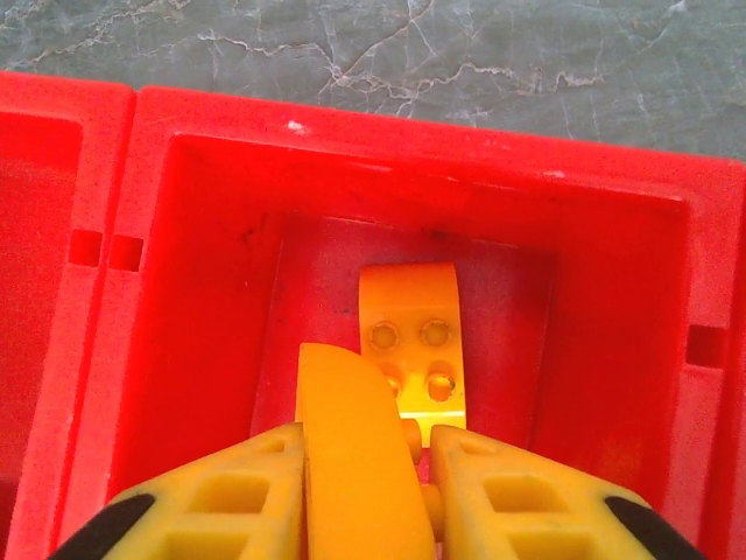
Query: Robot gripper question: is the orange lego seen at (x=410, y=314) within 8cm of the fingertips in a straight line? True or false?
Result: true
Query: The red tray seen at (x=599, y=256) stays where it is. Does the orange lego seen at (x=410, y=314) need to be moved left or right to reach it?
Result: right
